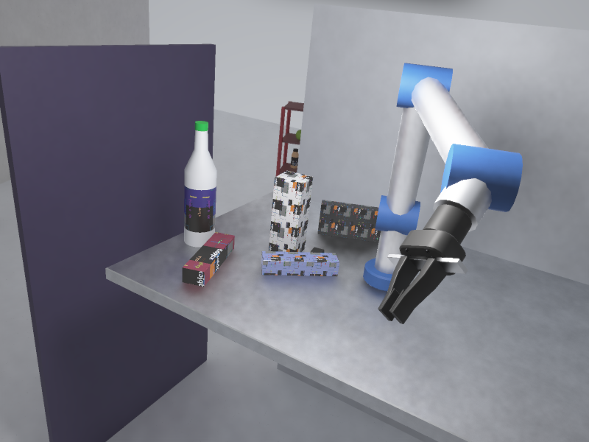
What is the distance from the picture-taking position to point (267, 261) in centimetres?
108.9

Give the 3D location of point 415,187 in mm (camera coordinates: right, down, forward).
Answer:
(247, -68, 988)

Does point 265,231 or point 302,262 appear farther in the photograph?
point 265,231

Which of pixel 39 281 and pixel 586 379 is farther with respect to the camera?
pixel 39 281

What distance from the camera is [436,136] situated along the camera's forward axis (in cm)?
72.4

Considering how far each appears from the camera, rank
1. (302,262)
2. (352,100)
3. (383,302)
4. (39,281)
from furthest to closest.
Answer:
1. (352,100)
2. (39,281)
3. (302,262)
4. (383,302)

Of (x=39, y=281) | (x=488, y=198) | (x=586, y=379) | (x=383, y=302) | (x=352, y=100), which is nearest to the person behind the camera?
(x=383, y=302)

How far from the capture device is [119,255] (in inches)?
58.33

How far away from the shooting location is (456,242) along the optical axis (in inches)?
22.30

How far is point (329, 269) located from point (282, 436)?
94.3 centimetres

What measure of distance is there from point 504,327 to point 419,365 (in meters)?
0.255

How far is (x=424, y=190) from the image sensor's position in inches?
59.54

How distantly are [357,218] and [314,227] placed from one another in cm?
13.5

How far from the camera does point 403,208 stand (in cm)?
101.4

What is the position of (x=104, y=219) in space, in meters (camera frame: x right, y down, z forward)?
(-0.545, -0.005, 1.389)

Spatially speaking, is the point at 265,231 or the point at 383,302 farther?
the point at 265,231

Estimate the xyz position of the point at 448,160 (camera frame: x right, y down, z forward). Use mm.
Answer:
(208, -82, 654)

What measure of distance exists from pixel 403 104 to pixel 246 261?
51.7 cm

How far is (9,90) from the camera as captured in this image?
1.058 metres

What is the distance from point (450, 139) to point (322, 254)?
0.518m

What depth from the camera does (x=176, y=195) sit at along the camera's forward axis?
162.6cm

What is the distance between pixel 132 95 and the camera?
134.9 cm

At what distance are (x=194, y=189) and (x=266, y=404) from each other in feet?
3.638
